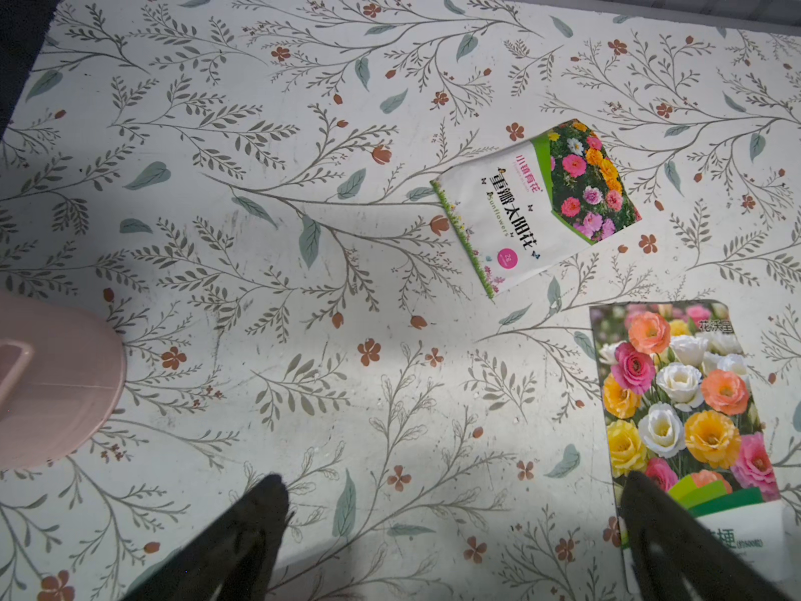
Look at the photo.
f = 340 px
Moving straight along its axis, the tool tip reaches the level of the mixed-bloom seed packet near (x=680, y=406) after 124mm.
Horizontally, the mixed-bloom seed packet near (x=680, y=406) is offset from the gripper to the right.
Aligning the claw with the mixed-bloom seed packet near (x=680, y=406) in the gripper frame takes 169mm to the right and 88mm down.
